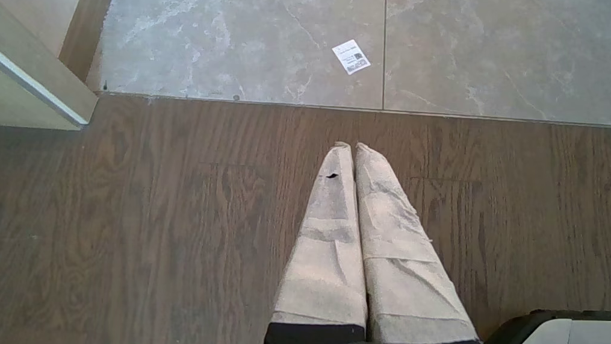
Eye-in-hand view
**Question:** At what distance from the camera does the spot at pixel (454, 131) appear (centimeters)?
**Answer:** 74.0cm, roughly.

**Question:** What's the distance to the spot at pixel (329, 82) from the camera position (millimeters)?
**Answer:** About 787mm.

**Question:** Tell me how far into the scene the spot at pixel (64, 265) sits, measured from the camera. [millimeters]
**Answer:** The spot at pixel (64, 265) sits about 678mm away.

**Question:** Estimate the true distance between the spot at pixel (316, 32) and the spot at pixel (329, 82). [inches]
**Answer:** Just about 4.9in.

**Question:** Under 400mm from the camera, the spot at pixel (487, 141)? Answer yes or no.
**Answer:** no

